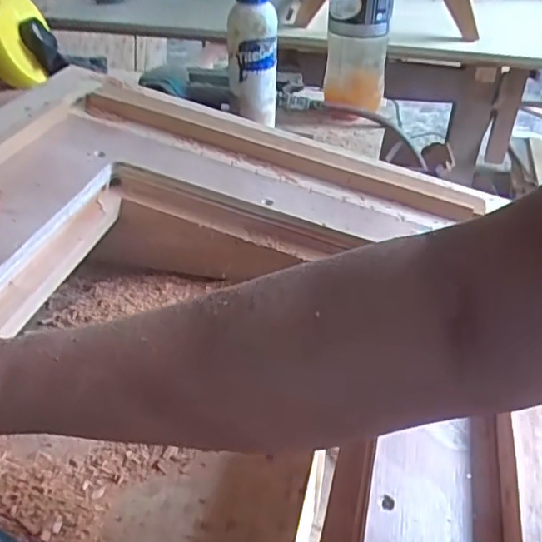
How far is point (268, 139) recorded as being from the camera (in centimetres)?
56.4

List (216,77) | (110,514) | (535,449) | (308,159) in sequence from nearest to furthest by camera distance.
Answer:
1. (535,449)
2. (110,514)
3. (308,159)
4. (216,77)

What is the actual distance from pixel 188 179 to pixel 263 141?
0.307 ft

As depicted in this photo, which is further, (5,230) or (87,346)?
(5,230)

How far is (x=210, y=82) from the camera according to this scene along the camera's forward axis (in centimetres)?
89.2

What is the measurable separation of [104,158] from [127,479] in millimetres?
278

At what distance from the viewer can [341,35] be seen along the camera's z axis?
807mm

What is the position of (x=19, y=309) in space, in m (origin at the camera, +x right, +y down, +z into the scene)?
(-0.176, 0.027, 0.402)

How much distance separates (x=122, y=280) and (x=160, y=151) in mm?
127

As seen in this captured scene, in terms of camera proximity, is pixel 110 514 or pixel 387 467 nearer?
pixel 387 467

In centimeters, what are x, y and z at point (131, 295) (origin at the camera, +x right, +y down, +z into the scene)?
(-12.4, 2.2, 51.3)

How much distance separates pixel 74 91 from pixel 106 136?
0.270ft

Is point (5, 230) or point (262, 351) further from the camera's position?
point (5, 230)

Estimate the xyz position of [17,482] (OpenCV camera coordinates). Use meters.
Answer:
(-0.171, 0.142, 0.388)

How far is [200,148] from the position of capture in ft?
1.82

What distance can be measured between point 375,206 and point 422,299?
0.29 m

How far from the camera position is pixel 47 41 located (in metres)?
0.90

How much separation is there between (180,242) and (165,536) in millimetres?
257

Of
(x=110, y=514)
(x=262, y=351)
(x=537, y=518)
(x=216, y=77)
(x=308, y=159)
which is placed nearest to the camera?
(x=262, y=351)

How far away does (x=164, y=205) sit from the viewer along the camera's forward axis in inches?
20.31

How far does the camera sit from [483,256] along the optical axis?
265mm

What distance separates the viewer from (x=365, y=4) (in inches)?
33.43

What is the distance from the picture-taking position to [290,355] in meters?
0.27
